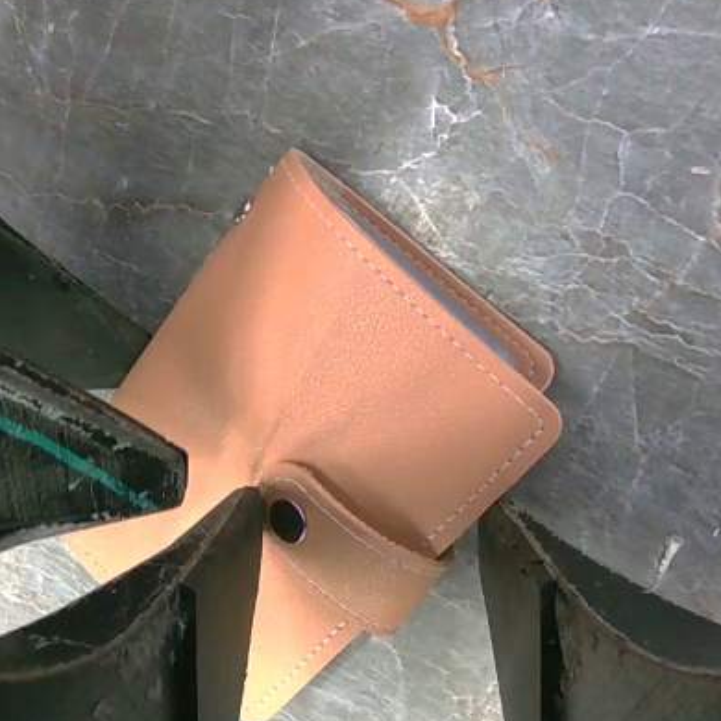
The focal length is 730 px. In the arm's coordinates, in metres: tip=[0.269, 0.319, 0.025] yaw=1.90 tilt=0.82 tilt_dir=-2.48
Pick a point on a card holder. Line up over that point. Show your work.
Card holder: pixel (329, 372)
Spot straight below the gripper: (367, 506)
Error right in the picture ≈ -0.004 m
Error up in the picture ≈ 0.028 m
Picture right, in the arm's axes = (cos(yaw), sin(yaw)) = (cos(1.90), sin(1.90)) = (-0.323, 0.946)
Picture up, in the arm's axes = (-sin(yaw), cos(yaw)) = (-0.946, -0.323)
Move = error right × picture right + error up × picture up = -0.004 × (-0.323, 0.946) + 0.028 × (-0.946, -0.323) = (-0.025, -0.013) m
New position = tip + move = (0.269, 0.319) + (-0.025, -0.013) = (0.244, 0.306) m
Distance to move = √((-0.025)² + (-0.013)²) = 0.028 m
Lined up before the move (within 0.02 m)? 0.028 ≥ 0.02, so no
